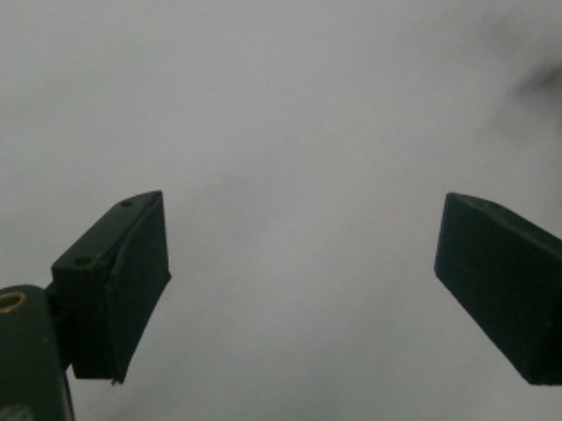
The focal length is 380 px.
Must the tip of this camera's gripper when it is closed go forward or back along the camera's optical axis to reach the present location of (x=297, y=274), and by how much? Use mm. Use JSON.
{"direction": "forward", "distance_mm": 68}

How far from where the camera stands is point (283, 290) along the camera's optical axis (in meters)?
0.175

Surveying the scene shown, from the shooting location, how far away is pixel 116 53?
0.642 ft

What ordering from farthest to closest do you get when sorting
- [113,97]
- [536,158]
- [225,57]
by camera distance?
[536,158], [225,57], [113,97]

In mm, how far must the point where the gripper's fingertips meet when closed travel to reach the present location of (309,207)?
85

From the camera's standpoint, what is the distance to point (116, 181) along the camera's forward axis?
0.170 m

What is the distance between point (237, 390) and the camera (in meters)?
0.153

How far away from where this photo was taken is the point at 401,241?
20.7 centimetres

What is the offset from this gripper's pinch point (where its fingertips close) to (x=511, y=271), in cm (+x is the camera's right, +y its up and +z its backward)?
(4.2, -1.0, 3.2)

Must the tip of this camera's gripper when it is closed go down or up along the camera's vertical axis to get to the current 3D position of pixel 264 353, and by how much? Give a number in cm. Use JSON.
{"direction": "down", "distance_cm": 5.9}

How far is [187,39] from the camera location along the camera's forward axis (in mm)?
213

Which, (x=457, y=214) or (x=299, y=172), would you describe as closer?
(x=457, y=214)

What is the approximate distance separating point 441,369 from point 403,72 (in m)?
0.185

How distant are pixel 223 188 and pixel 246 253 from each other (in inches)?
1.34

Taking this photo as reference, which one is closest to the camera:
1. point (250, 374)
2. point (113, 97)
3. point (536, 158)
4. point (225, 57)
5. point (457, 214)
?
point (457, 214)

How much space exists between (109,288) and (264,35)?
20.7cm

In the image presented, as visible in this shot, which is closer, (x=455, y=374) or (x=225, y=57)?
(x=455, y=374)

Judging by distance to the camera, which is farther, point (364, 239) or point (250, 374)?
point (364, 239)

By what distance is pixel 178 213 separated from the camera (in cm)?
17.3

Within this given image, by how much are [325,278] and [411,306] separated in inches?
1.87

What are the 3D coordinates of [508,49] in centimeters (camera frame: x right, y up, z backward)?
(18.0, 12.8, -30.9)

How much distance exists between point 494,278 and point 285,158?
13.3 cm

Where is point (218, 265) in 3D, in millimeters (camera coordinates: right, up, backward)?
(-28, -25, -170)

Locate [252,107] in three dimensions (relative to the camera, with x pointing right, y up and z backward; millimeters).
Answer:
(-16, 57, -209)

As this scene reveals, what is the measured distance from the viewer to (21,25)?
185mm

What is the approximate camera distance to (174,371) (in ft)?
0.487

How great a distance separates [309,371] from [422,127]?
16.5cm
